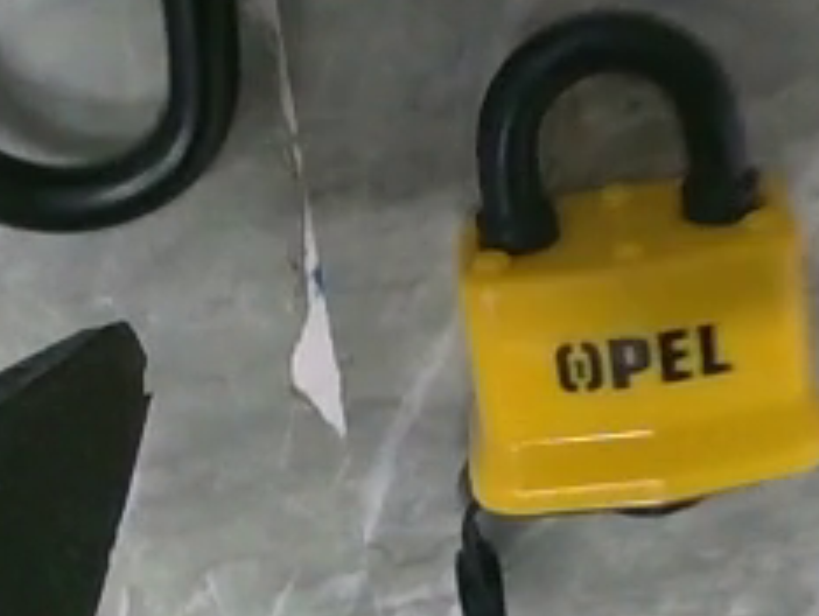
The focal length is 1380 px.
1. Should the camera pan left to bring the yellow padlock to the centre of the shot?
no
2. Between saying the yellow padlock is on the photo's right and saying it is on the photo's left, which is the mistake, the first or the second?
the second
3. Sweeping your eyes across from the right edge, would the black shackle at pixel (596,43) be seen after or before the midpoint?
before
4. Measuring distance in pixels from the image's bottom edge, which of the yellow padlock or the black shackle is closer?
the yellow padlock
